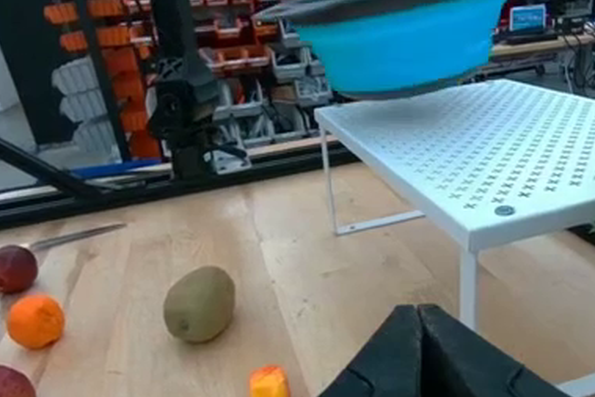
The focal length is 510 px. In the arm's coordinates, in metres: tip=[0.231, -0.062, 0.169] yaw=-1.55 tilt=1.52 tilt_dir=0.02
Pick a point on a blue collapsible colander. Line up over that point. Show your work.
Blue collapsible colander: pixel (402, 24)
Spot straight below the gripper: below the picture
Gap right in the picture: about 0.020 m
Gap up in the picture: about 0.266 m
Picture right, in the arm's axes = (cos(yaw), sin(yaw)) = (cos(-1.55), sin(-1.55)) = (0.021, -1.000)
Picture up, in the arm's axes = (-sin(yaw), cos(yaw)) = (1.000, 0.021)
Move = gap right * picture right + gap up * picture up = 0.020 * (0.021, -1.000) + 0.266 * (1.000, 0.021) = (0.266, -0.014) m
Target = tip + move = (0.231, -0.062) + (0.266, -0.014) = (0.497, -0.076) m
Distance to move = sqrt(0.266^2 + (-0.014)^2) = 0.266 m
Lined up before the move (within 0.02 m)? 0.266 >= 0.02, so no
